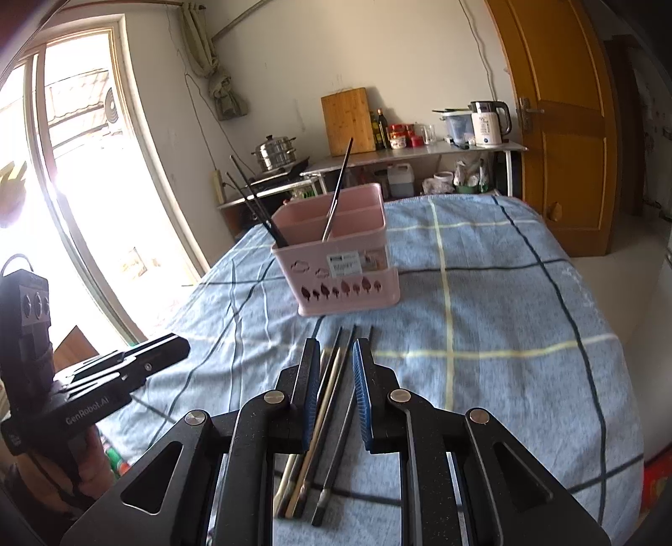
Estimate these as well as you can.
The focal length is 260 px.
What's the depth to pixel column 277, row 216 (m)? 0.35 meters
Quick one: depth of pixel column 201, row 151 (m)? 1.37 meters
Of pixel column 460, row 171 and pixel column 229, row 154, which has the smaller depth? pixel column 460, row 171
